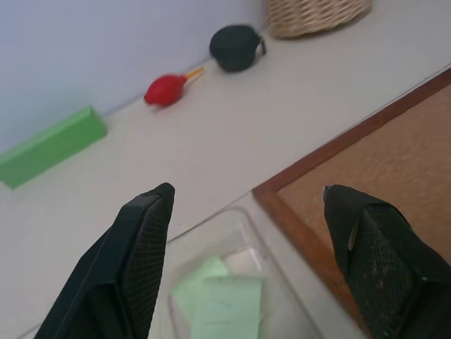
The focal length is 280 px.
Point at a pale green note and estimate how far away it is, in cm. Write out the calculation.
Location: (185, 293)
Edge pixels: (180, 309), (219, 258)
Span in pixels = √((219 − 180)² + (309 − 258)²) = 64 px
Actual span ≈ 5.0 cm
Depth = focal length × actual span / span in pixels = 280 × 5.0 / 64 = 21.9 cm
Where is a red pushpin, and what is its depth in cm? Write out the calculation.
Location: (165, 91)
Edge pixels: (169, 75), (180, 96)
Span in pixels = √((180 − 169)² + (96 − 75)²) = 24 px
Actual span ≈ 4.0 cm
Depth = focal length × actual span / span in pixels = 280 × 4.0 / 24 = 46.7 cm
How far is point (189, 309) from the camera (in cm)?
22.0
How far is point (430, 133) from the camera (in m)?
0.257
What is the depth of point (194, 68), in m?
0.572
